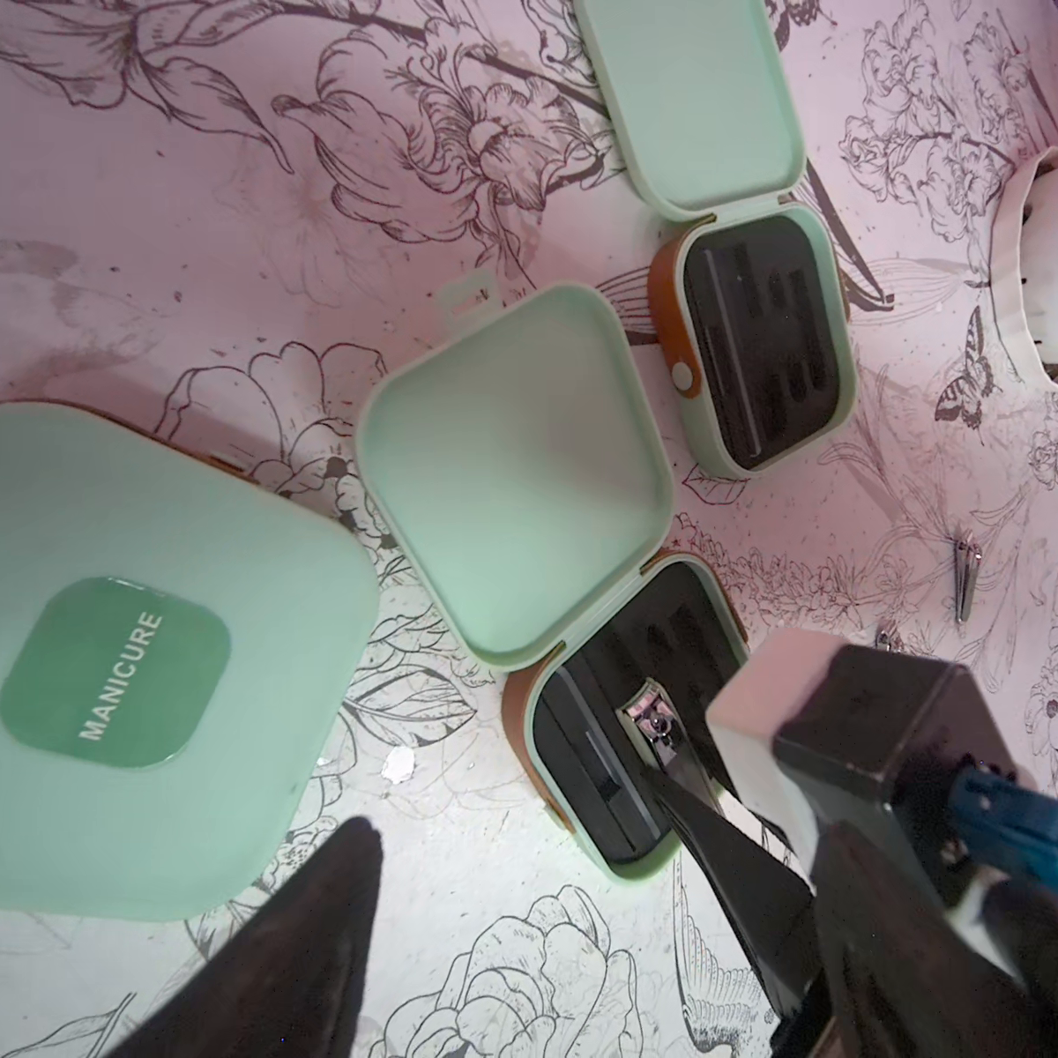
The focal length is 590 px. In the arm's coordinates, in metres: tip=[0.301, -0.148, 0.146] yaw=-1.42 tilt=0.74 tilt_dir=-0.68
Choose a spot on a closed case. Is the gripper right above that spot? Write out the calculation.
Closed case: at (59, 659)
Spot straight below the gripper: (391, 678)
Gap right in the image ≈ -0.082 m
Gap up in the image ≈ 0.021 m
Image right, in the arm's axes = (cos(yaw), sin(yaw)) = (cos(-1.42), sin(-1.42)) = (0.150, -0.989)
Image up, in the arm's axes = (-sin(yaw), cos(yaw)) = (0.989, 0.150)
Move = gap right × image right + gap up × image up = -0.082 × (0.150, -0.989) + 0.021 × (0.989, 0.150) = (0.008, 0.084) m
New position = tip + move = (0.301, -0.148) + (0.008, 0.084) = (0.309, -0.064) m
Length of the move = √(0.008² + 0.084²) = 0.084 m
Lined up (within 0.02 m)? 0.084 ≥ 0.02, so no
